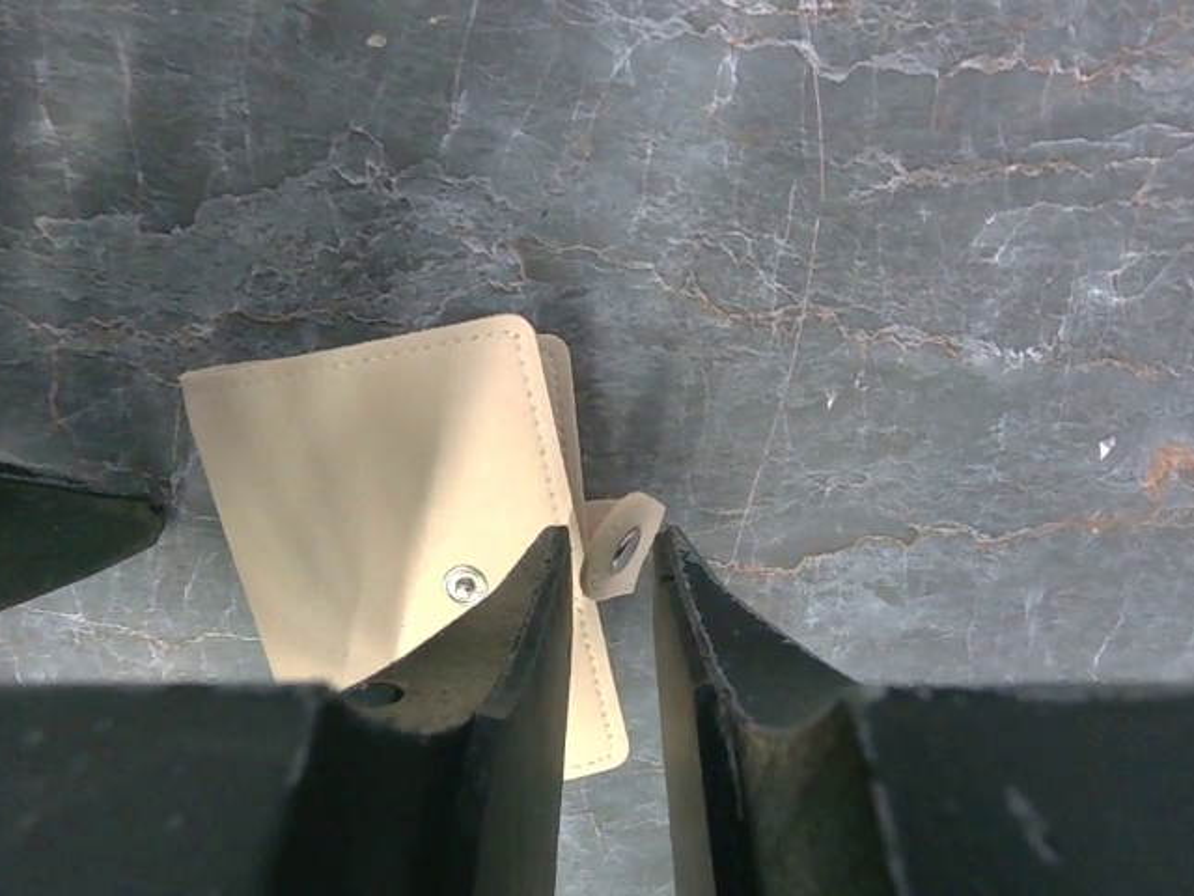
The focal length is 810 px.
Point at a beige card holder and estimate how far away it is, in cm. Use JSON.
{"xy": [390, 447], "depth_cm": 15.7}
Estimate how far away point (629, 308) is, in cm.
17.6
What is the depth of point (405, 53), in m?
0.157
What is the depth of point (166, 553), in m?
0.184
